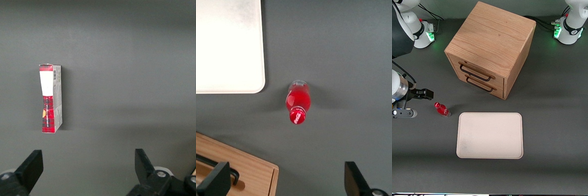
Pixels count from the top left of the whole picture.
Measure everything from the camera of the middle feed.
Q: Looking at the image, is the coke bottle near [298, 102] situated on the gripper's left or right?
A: Right
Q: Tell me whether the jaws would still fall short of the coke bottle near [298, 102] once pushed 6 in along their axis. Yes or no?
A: Yes
